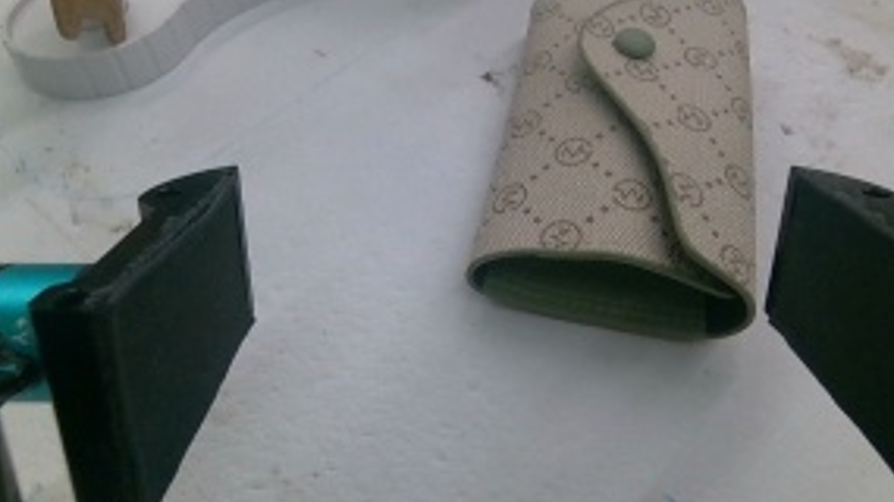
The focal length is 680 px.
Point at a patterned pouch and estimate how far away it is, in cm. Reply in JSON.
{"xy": [616, 227], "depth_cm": 14.2}
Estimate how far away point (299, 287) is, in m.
0.167
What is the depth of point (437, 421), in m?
0.144
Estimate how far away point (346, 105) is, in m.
0.209
